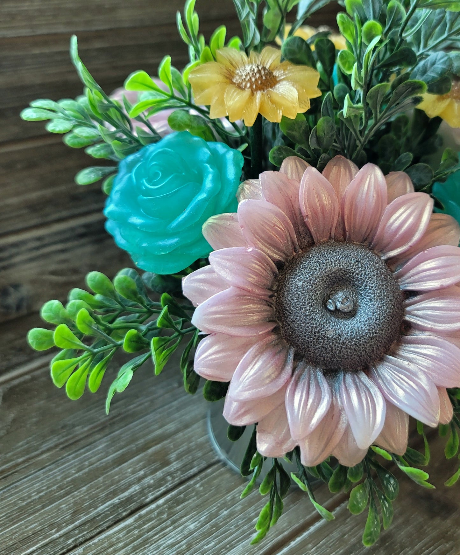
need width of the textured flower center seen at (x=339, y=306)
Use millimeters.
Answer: 43 mm.
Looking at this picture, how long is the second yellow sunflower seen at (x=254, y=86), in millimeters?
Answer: 47 mm.
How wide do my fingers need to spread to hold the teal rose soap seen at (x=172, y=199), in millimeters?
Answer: 52 mm.
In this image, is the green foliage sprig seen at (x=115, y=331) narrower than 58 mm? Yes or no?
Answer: Yes.
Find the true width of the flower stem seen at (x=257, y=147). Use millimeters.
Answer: 5 mm.
